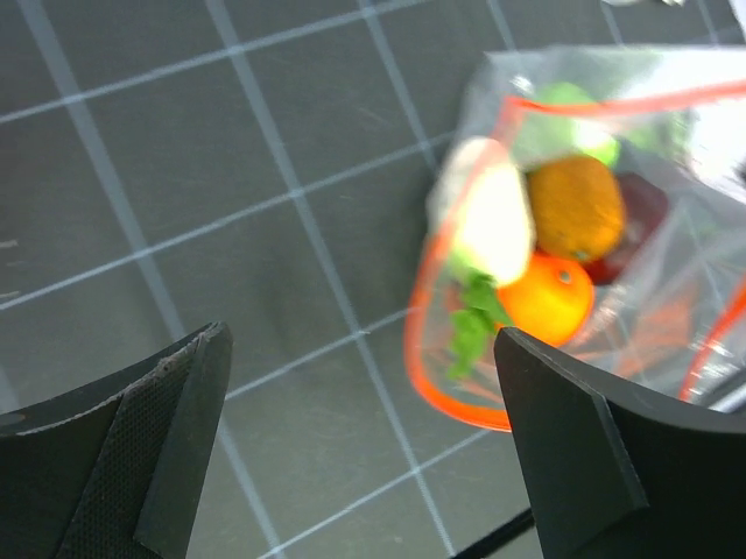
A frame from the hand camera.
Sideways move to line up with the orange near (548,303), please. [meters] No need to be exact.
0.11 m to the right.
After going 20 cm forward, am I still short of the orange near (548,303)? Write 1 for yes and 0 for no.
0
